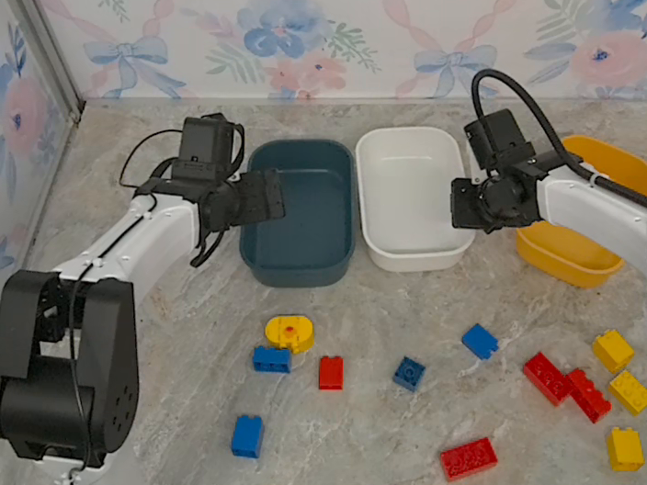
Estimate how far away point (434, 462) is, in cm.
84.6
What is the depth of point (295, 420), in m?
0.879
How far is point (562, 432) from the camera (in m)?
0.872
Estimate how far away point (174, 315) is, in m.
0.967
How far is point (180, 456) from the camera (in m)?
0.849
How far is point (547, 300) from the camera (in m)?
0.989
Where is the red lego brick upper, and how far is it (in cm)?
(538, 370), 90.2 cm
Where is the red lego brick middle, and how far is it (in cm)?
(582, 391), 87.0 cm
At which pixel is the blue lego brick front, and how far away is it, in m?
(246, 441), 0.844 m
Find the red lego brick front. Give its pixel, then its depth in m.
(470, 458), 0.833 m
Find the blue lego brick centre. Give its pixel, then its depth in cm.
(482, 343), 94.4 cm
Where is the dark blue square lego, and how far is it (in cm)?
(408, 375), 89.9 cm
